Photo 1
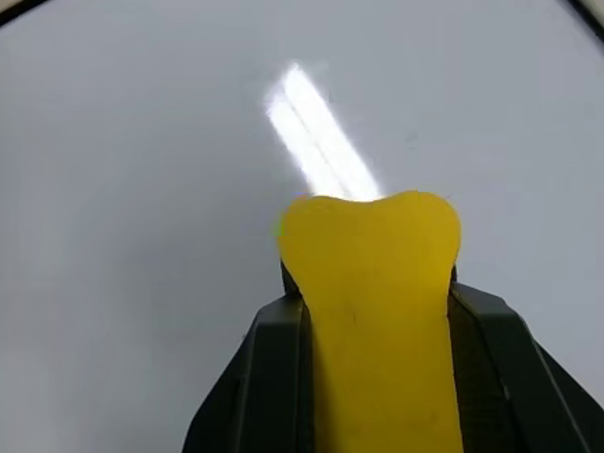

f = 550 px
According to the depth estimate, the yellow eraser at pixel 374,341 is 8.9 centimetres from the camera.
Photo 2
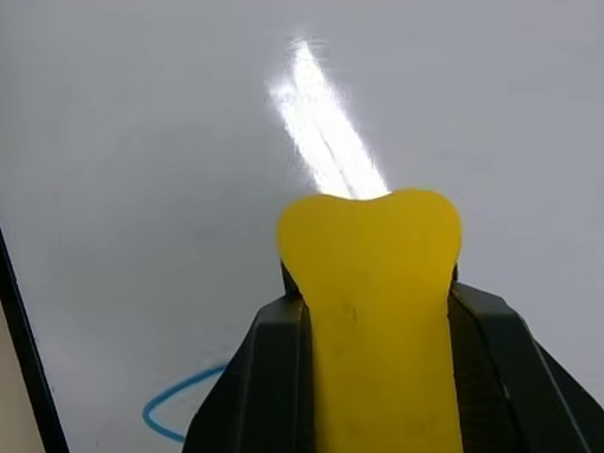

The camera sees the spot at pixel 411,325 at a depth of 8.8 centimetres.
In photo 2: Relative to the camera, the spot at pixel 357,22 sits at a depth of 18.4 centimetres.
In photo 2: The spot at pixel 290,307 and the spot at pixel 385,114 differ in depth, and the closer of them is the spot at pixel 290,307.
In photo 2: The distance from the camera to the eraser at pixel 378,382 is 8.3 centimetres.
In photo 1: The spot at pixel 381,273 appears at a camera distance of 9.4 centimetres.
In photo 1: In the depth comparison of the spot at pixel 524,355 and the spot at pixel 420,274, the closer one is the spot at pixel 524,355.
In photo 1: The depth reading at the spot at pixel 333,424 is 8.3 centimetres.
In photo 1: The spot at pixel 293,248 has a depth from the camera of 9.8 centimetres.
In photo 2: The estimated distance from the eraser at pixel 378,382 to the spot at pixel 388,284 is 1.7 centimetres.
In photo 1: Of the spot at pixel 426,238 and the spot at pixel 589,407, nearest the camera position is the spot at pixel 589,407.
